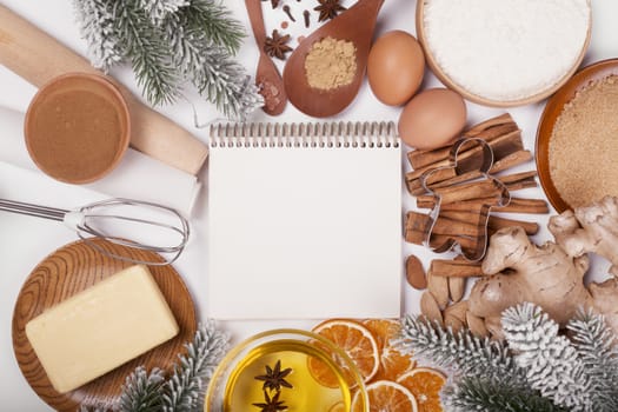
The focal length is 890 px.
Question: Let's figure out how wide the metal cookie cutter at column 467, row 191 is. Measure in cm.
Answer: 6 cm

Question: Let's figure out how wide the block of butter at column 101, row 327 is.
1) 6 cm
2) 4 cm
Answer: 1)

Question: Report the longest visible dimension of the block of butter at column 101, row 327.
1) 2 cm
2) 1 cm
3) 11 cm
4) 5 cm
Answer: 3)

